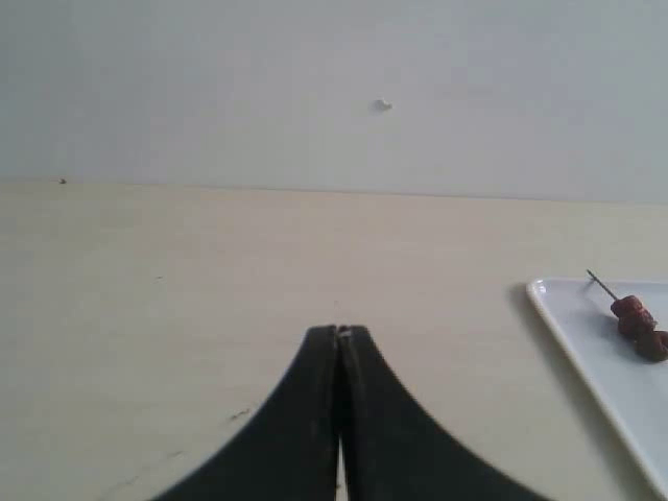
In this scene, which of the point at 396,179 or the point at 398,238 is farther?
the point at 396,179

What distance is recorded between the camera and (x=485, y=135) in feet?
2.210

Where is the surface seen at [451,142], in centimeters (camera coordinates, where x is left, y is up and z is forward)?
(-15.7, 11.2, 67.5)

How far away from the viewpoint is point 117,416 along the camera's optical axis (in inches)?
14.32

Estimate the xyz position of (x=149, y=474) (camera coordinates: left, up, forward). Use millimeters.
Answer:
(115, -156, 329)

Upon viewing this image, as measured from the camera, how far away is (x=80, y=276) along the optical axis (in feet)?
1.632

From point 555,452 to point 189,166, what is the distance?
50.9 centimetres

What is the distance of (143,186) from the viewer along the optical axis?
2.202 ft

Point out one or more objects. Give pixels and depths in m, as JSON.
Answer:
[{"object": "tray", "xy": [595, 344], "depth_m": 0.473}, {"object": "dates", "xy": [639, 325], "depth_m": 0.473}]

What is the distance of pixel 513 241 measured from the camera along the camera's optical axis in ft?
2.068

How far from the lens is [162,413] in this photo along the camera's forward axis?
0.370 metres

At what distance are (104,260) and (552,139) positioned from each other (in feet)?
1.859

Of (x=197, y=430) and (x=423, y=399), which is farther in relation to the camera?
(x=423, y=399)

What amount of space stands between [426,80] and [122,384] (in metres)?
0.467

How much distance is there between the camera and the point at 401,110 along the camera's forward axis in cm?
64.4

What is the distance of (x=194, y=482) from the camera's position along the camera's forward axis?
0.203 feet

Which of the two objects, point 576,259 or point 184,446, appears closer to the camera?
point 184,446

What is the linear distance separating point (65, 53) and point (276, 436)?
2.028 ft
